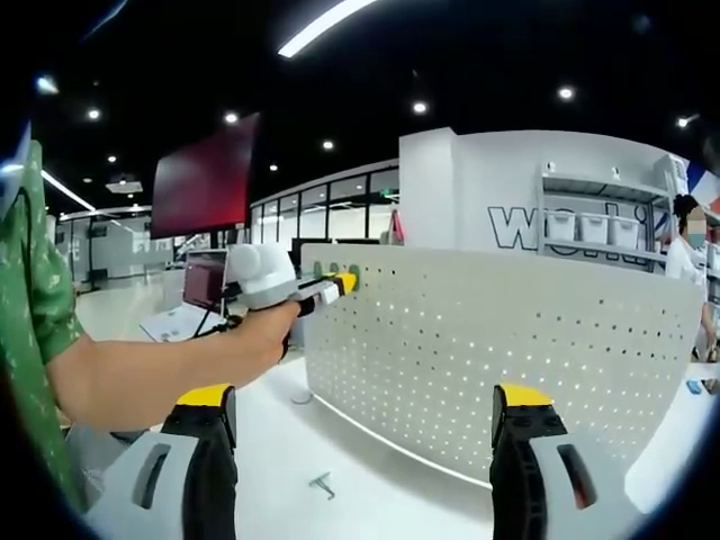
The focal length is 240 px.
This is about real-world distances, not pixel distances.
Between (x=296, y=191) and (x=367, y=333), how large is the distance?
5.663 meters

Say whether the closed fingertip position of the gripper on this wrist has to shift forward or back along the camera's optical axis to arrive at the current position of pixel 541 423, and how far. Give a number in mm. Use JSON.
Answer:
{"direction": "back", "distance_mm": 75}

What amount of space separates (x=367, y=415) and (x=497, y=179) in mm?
2700

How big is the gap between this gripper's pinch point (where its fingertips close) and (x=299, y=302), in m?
0.179

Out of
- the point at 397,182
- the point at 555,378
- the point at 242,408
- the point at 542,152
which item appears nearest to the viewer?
the point at 555,378

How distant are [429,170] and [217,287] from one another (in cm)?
251.8

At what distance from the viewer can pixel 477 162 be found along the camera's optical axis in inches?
91.31

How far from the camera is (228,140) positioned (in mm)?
548

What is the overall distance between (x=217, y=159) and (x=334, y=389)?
72.8cm

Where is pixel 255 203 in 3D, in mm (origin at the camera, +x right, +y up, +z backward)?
(-2994, 2087, -5874)

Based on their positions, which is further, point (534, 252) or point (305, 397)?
point (534, 252)

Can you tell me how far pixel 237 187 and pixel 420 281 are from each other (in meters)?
0.552

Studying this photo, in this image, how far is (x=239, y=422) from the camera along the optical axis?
1.300 feet

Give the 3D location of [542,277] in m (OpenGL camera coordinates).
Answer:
(0.194, 0.001, -0.205)

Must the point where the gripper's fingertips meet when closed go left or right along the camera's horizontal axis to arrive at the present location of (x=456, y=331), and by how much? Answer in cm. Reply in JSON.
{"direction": "right", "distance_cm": 10.7}

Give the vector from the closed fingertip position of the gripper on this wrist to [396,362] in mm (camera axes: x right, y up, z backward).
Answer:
(39, -77, -227)

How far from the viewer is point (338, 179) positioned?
14.769ft

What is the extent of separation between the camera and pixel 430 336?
12.23 inches

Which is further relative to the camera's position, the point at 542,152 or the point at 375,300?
the point at 542,152

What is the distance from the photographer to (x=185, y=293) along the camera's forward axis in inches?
31.68

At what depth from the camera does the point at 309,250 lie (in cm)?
47.7

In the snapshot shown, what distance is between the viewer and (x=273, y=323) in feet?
0.836

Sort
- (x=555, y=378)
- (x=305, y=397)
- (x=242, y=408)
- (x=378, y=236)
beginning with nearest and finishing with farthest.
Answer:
1. (x=555, y=378)
2. (x=242, y=408)
3. (x=305, y=397)
4. (x=378, y=236)

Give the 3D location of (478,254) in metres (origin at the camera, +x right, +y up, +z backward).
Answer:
(0.134, 0.028, -0.256)

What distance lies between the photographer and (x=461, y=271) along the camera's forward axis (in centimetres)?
27.3

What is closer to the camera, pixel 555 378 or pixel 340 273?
pixel 555 378

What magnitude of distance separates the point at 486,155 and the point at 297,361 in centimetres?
280.2
